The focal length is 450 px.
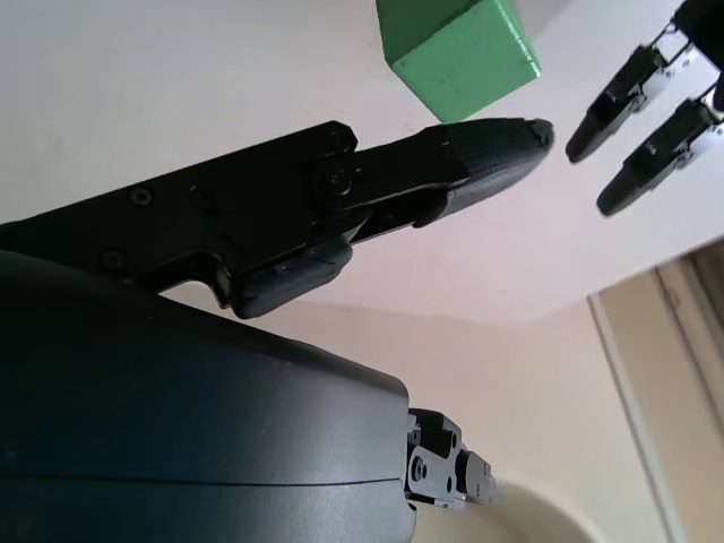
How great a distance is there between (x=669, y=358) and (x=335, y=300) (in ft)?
7.344

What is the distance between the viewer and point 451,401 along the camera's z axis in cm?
78.6

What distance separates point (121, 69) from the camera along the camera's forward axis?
1.076 ft

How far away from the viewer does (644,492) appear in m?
0.942

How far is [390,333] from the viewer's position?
2.541 ft

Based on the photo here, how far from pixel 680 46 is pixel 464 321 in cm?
63.7

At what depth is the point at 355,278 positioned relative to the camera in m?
0.673

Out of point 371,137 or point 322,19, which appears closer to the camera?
point 322,19

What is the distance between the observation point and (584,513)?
0.850 m

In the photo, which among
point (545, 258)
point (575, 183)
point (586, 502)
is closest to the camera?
point (575, 183)

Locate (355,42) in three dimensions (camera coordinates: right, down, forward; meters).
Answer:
(-0.012, -0.170, 0.327)

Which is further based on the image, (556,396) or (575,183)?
(556,396)

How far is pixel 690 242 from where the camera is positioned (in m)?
0.674

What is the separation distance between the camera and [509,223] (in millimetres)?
573

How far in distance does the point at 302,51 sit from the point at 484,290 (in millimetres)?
527

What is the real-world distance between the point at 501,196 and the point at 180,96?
0.350m

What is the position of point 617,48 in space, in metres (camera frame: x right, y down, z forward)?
(0.197, -0.180, 0.354)

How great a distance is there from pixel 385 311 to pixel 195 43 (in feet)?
1.788

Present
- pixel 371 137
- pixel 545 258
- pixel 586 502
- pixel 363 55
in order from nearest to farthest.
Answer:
pixel 363 55 → pixel 371 137 → pixel 545 258 → pixel 586 502

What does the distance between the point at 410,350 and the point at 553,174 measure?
40.3cm

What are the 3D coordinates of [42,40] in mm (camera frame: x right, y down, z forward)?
(-226, -159, 302)

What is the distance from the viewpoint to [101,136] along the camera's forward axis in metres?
0.383
